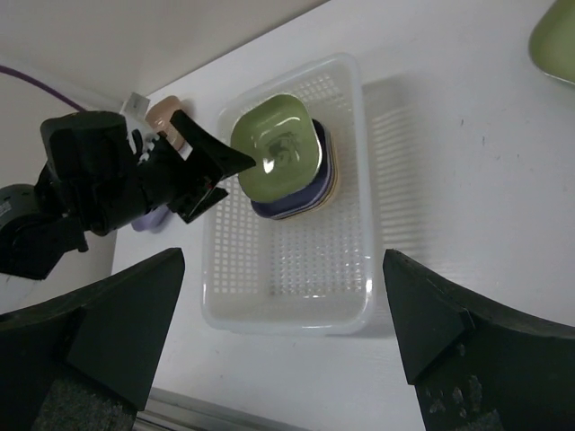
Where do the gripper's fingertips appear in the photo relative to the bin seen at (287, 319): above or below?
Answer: Above.
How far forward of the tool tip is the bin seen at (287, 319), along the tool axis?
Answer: Approximately 3.8 inches.
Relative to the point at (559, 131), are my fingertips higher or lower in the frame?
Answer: Lower.
